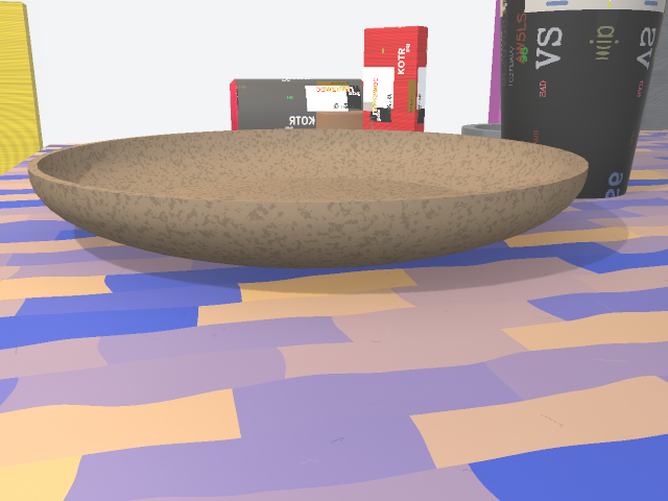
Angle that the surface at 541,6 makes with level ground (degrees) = 87
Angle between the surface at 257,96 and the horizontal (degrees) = 55
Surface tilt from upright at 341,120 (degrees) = 0
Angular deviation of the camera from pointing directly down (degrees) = 74
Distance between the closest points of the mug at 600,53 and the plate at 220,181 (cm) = 1.3
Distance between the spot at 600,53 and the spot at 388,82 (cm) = 15.7
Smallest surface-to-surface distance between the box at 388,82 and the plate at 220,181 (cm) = 2.9
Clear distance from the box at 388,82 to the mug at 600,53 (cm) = 5.8
